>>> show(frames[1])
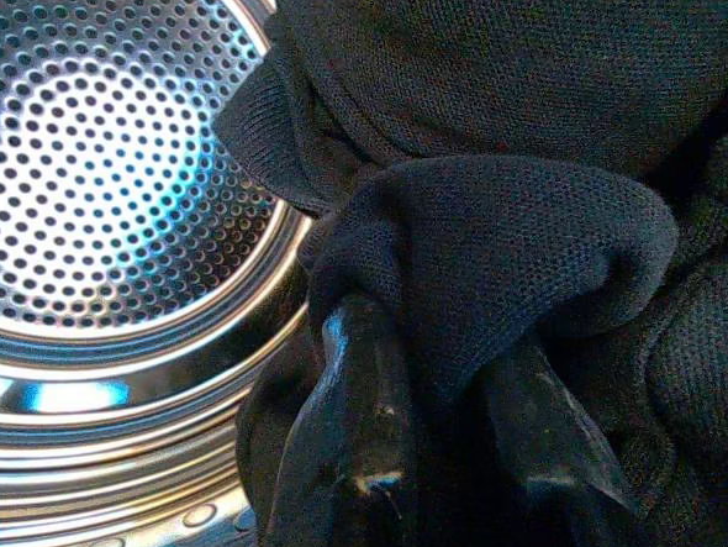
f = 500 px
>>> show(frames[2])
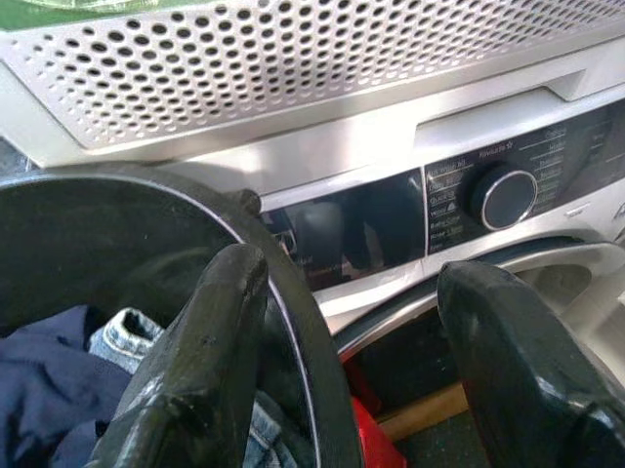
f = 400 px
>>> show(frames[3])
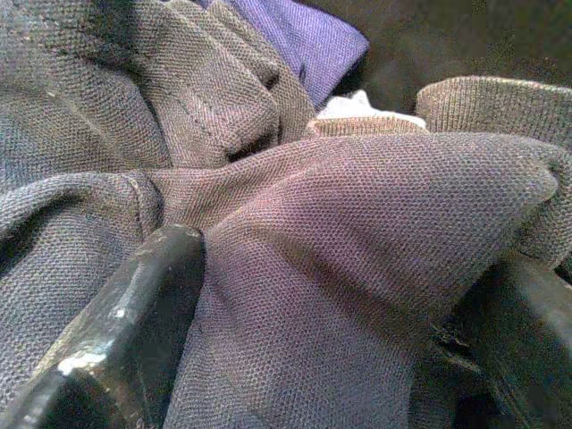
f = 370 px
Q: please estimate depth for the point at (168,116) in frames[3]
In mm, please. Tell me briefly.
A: Close to 108 millimeters.
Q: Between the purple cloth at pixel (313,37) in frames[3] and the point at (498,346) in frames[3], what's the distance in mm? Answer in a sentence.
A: The distance is about 108 millimeters.
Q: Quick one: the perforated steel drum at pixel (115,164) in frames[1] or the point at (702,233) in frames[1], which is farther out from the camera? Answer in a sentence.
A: The perforated steel drum at pixel (115,164) in frames[1] lies farther out.
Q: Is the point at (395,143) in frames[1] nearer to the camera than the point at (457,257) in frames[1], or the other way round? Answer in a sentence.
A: The closer one is the point at (457,257) in frames[1].
